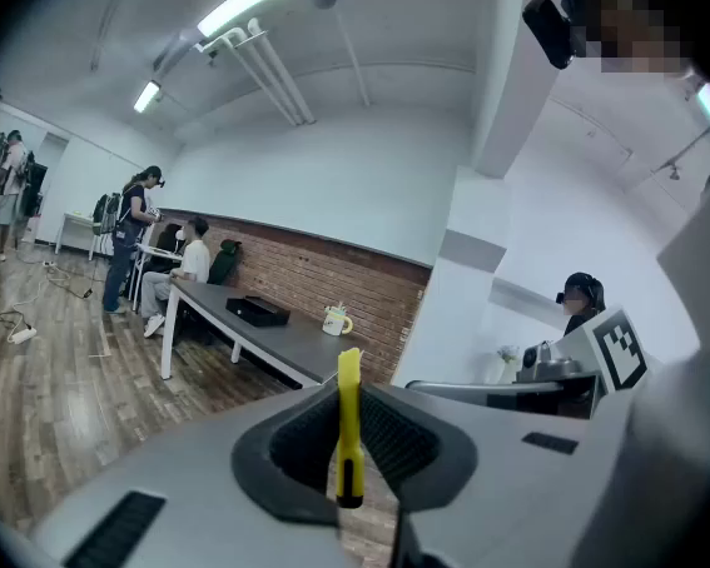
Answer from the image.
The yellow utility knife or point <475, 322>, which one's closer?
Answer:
yellow utility knife
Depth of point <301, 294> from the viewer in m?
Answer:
1.65
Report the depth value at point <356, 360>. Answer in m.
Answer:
0.12
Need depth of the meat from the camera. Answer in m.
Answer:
Meat not found
